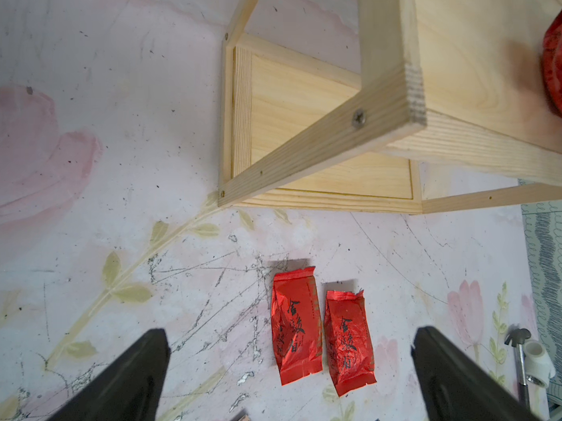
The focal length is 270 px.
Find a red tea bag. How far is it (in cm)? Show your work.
Location: (297, 329)
Edge pixels: (271, 328), (320, 323)
Apparent span = sqrt((320 - 271)**2 + (328 - 323)**2) = 49 px
Real span ~ 5.3 cm
Distance = focal length * real span / apparent span = 270 * 5.3 / 49 = 29.2 cm
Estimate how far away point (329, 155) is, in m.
0.117
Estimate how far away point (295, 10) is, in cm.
36.9
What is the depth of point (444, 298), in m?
0.436
